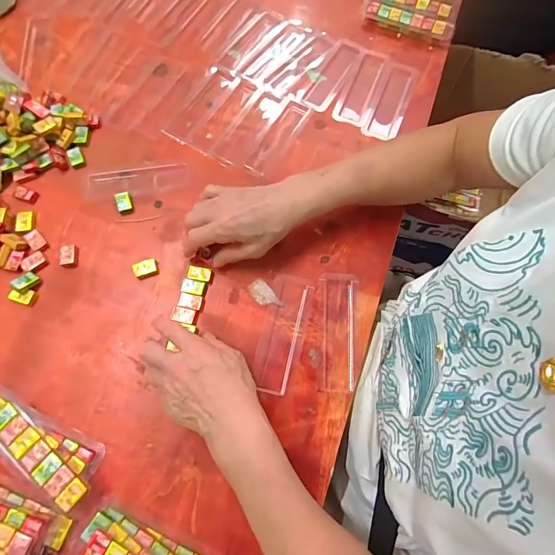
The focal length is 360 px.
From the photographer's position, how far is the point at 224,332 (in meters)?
0.409

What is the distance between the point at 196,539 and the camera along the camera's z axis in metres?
0.343

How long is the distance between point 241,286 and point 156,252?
4.41 inches

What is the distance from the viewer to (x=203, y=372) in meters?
0.327

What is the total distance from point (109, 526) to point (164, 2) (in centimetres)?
69.3

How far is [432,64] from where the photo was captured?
542 mm

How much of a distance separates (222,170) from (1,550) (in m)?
0.435

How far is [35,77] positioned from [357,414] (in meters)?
0.632

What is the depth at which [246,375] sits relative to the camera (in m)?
0.340

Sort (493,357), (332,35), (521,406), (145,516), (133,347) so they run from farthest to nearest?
(332,35) > (133,347) > (145,516) > (493,357) > (521,406)

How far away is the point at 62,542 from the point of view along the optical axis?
1.104 ft

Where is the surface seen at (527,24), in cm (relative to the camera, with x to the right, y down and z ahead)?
(57.2, -57.9, 83.1)

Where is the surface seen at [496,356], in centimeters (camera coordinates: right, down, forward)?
(14.7, 5.3, 24.5)

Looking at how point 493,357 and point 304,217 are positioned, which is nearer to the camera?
point 493,357

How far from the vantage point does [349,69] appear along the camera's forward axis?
534 mm

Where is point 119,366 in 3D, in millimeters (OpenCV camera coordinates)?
(-172, 97, 396)

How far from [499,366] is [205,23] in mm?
598

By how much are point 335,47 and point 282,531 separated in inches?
23.67

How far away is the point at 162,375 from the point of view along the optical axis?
34.2 centimetres

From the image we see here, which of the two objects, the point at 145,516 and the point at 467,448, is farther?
the point at 145,516

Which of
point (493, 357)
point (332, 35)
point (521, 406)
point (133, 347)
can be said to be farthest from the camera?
point (332, 35)

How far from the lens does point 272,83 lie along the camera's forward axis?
52.0cm
